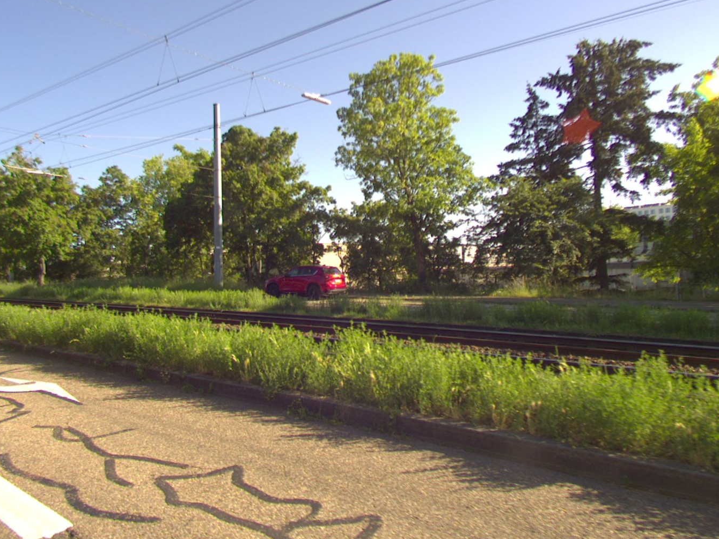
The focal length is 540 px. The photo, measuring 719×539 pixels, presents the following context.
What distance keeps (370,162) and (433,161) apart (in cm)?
436

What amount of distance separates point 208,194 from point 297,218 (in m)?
6.09

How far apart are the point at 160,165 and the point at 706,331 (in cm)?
6546

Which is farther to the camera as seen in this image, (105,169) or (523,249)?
(105,169)

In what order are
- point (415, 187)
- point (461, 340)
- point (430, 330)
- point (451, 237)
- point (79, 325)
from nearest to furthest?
point (79, 325), point (461, 340), point (430, 330), point (415, 187), point (451, 237)

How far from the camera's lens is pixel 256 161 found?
38.0 m

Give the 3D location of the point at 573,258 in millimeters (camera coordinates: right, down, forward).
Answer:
(12306, -625, 31704)

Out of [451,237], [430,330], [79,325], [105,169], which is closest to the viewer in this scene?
[79,325]

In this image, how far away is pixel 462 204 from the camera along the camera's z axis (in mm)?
30352

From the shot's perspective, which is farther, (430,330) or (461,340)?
(430,330)

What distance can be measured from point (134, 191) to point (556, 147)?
44.8 m

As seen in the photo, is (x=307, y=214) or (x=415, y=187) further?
(x=307, y=214)

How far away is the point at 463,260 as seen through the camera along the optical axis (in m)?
30.2

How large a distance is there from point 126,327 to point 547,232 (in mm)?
22733

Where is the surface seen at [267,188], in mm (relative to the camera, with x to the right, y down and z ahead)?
(-6082, -5200, 35000)

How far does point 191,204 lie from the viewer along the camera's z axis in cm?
3812

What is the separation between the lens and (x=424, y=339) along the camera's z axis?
10875 millimetres

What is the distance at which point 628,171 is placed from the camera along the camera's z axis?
36.3 metres

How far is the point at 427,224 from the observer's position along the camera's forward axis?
33561mm

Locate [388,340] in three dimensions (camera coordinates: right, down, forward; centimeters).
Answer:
(53, 129, 1011)

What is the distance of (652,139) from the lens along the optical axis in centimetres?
3391

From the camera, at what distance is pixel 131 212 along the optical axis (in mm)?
58424

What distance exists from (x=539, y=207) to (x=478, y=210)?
3001 millimetres
